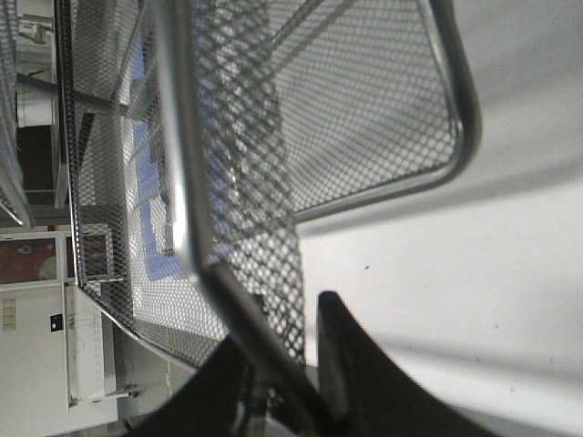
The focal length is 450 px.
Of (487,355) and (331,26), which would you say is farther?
(331,26)

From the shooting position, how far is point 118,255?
288 millimetres

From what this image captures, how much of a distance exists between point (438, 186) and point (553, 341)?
0.07 m

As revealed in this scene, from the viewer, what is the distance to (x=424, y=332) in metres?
0.20

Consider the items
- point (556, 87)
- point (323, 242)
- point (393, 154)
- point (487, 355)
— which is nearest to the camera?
point (556, 87)

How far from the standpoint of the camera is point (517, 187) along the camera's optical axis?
15.5cm

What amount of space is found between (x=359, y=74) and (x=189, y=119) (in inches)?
6.53

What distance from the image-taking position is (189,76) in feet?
0.21

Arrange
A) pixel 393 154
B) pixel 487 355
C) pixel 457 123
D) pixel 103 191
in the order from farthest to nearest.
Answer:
pixel 103 191
pixel 393 154
pixel 487 355
pixel 457 123

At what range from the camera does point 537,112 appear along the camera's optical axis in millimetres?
147

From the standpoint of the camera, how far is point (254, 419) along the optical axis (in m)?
0.07

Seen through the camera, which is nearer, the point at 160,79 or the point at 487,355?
the point at 160,79

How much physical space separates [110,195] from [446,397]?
0.734 ft

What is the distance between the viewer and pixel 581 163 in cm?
13.7

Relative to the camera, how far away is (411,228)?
19.7 centimetres

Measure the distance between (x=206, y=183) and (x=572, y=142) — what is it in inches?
4.92

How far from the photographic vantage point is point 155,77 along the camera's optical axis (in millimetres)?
267

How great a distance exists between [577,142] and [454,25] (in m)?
0.06

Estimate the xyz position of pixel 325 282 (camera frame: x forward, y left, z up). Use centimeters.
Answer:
(25.7, -2.1, -4.3)

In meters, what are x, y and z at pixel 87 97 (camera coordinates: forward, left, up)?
(0.288, 0.128, 0.070)

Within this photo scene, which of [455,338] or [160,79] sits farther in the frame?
[455,338]

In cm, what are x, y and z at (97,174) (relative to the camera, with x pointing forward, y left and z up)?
(28.8, 12.2, 2.1)

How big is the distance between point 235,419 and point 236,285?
0.02 metres
